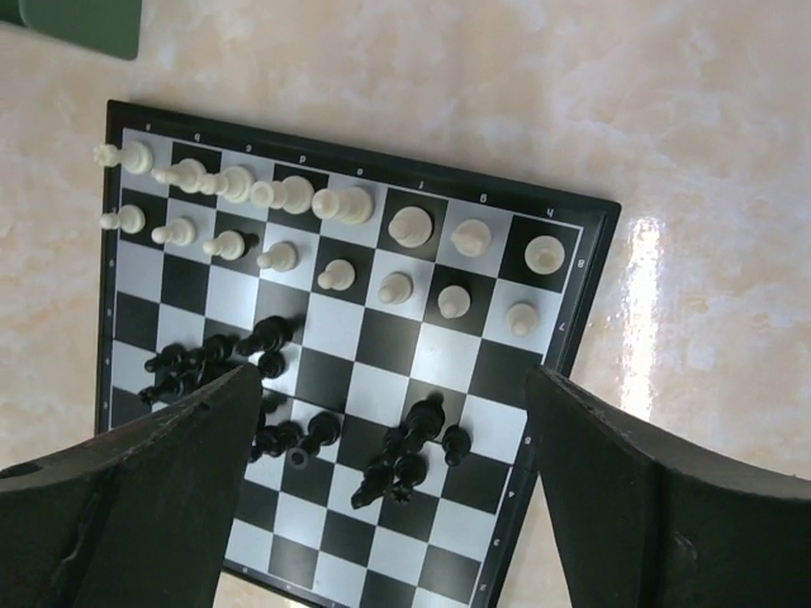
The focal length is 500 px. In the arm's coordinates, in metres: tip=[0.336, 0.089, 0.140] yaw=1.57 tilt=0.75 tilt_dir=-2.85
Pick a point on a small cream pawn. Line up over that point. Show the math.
Small cream pawn: at (336, 278)
Where the gripper would land: (447, 318)
Offset right in the image ≈ -0.055 m
Offset up in the image ≈ 0.019 m
Image right, in the arm's axes = (cos(yaw), sin(yaw)) = (cos(1.57), sin(1.57)) = (0.001, 1.000)
Image up, in the arm's axes = (-sin(yaw), cos(yaw)) = (-1.000, 0.001)
Move = offset right * image right + offset up * image up = -0.055 * (0.001, 1.000) + 0.019 * (-1.000, 0.001) = (-0.019, -0.055) m
Target = tip + move = (0.336, 0.089) + (-0.019, -0.055) = (0.317, 0.034) m
Length of the move = sqrt((-0.019)^2 + (-0.055)^2) = 0.058 m
Lined up to begin with (within 0.02 m)? 0.058 >= 0.02, so no
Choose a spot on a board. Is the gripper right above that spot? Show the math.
Board: at (364, 357)
Where the gripper would land: (447, 318)
Offset right in the image ≈ -0.047 m
Offset up in the image ≈ -0.026 m
Image right, in the arm's axes = (cos(yaw), sin(yaw)) = (cos(1.57), sin(1.57)) = (0.001, 1.000)
Image up, in the arm's axes = (-sin(yaw), cos(yaw)) = (-1.000, 0.001)
Move = offset right * image right + offset up * image up = -0.047 * (0.001, 1.000) + (-0.026) * (-1.000, 0.001) = (0.026, -0.047) m
Target = tip + move = (0.336, 0.089) + (0.026, -0.047) = (0.362, 0.042) m
Length of the move = sqrt(0.026^2 + (-0.047)^2) = 0.054 m
Lined up (within 0.02 m)? 0.054 >= 0.02, so no
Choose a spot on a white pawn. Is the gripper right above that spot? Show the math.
White pawn: at (131, 221)
Where the gripper would land: (447, 318)
Offset right in the image ≈ -0.185 m
Offset up in the image ≈ 0.046 m
Image right, in the arm's axes = (cos(yaw), sin(yaw)) = (cos(1.57), sin(1.57)) = (0.001, 1.000)
Image up, in the arm's axes = (-sin(yaw), cos(yaw)) = (-1.000, 0.001)
Move = offset right * image right + offset up * image up = -0.185 * (0.001, 1.000) + 0.046 * (-1.000, 0.001) = (-0.046, -0.185) m
Target = tip + move = (0.336, 0.089) + (-0.046, -0.185) = (0.290, -0.096) m
Length of the move = sqrt((-0.046)^2 + (-0.185)^2) = 0.191 m
Lined up (within 0.02 m)? 0.191 >= 0.02, so no
